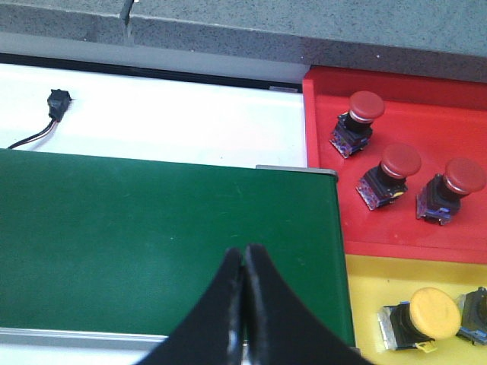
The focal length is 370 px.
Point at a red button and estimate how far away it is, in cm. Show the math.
Pixel: (366, 103)
Edge pixels: (350, 104), (383, 104)
Apparent span = 383 - 350 = 33 px
Real span ~ 3.4 cm
Depth = focal length * real span / apparent span = 370 * 3.4 / 33 = 38.1 cm
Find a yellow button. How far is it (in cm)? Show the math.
Pixel: (434, 311)
Edge pixels: (424, 334), (445, 294)
Apparent span = sqrt((445 - 424)**2 + (334 - 294)**2) = 45 px
Real span ~ 3.5 cm
Depth = focal length * real span / apparent span = 370 * 3.5 / 45 = 28.8 cm
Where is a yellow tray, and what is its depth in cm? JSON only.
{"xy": [381, 281], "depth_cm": 37.0}
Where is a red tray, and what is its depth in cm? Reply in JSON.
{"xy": [437, 115], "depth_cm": 49.9}
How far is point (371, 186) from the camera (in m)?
0.395
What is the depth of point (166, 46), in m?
0.439
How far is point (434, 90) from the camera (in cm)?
48.2
